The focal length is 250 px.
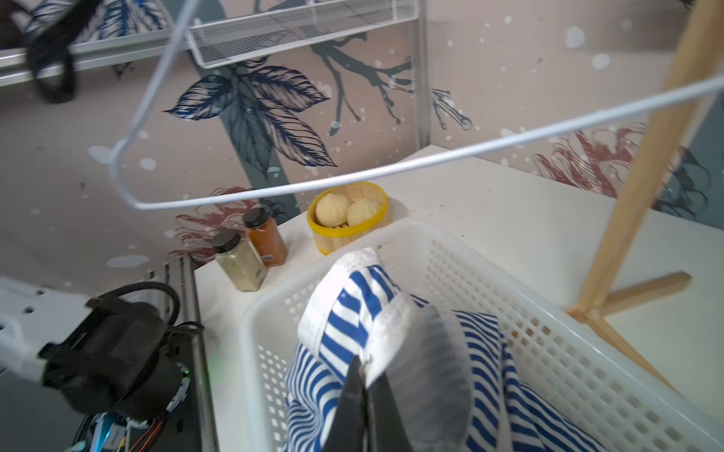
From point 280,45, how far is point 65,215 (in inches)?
19.02

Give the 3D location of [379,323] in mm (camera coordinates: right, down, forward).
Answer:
(5, 31, 84)

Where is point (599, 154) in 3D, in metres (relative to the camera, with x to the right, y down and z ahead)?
(0.469, -0.128, 0.503)

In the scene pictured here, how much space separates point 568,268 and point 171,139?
72.2 cm

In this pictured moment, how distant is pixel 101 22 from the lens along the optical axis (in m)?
0.391

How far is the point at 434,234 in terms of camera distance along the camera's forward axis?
333mm

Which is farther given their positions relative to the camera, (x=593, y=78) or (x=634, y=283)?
(x=593, y=78)

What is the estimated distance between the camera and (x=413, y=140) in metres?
0.838

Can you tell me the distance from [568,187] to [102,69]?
0.868 metres

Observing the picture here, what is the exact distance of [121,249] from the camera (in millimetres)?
520

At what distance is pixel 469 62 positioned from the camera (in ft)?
2.081

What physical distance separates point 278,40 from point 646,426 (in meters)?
0.656

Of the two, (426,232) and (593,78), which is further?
(593,78)

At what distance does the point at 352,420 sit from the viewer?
2.61 inches

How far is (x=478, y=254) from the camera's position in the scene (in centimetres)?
28.8

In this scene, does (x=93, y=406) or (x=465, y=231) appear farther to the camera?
(x=465, y=231)

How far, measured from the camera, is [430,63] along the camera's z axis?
71.9 centimetres

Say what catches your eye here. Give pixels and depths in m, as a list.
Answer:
- white basket [549, 352]: 0.233 m
